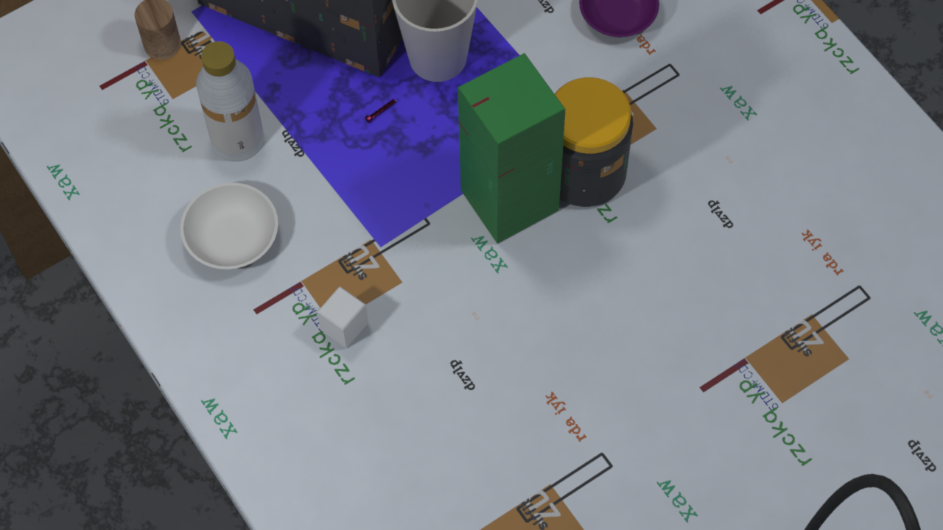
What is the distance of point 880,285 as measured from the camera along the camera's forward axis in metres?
1.768

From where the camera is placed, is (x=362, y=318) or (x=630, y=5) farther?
(x=630, y=5)

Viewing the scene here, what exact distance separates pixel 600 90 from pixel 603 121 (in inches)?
1.30

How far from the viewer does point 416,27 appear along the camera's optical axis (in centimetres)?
177.1

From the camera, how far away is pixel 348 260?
70.27 inches

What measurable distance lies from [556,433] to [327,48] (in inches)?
18.16

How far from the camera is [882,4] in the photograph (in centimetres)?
298.1

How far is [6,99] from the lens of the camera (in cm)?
186.8

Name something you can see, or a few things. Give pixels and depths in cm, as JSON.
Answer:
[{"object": "bowl", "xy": [229, 225], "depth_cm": 179.8}, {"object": "cylinder", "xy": [158, 29], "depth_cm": 183.9}]

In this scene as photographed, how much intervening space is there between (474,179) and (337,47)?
0.221m

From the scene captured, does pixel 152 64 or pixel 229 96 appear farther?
pixel 152 64

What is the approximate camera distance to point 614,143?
5.622 ft

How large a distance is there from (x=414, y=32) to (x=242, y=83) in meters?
0.173

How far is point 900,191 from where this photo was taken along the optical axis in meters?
1.813

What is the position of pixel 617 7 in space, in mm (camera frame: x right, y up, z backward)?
(148, 261, -1905)

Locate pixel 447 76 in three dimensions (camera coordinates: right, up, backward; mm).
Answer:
(-24, 188, -1864)

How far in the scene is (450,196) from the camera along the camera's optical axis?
5.953 feet
